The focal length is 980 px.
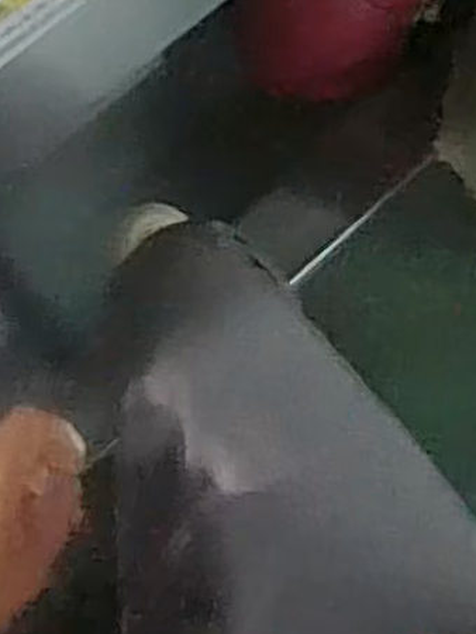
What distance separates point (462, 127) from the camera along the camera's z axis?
1204 millimetres

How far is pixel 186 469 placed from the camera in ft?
1.930

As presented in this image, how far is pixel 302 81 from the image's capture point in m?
1.233

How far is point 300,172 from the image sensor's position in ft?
4.202

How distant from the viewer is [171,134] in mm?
1225

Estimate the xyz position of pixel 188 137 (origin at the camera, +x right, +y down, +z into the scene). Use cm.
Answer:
(-6.4, -22.8, 123.5)

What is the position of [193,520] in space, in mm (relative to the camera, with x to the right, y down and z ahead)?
(-27, 119, 584)

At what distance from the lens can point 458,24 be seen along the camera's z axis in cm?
117.6

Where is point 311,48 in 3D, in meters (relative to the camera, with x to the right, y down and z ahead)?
(0.090, -0.332, 1.213)

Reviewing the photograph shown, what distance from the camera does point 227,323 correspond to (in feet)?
1.881

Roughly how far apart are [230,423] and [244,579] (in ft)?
0.288

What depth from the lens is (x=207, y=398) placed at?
58.4cm

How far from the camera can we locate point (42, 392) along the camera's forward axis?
120.9cm
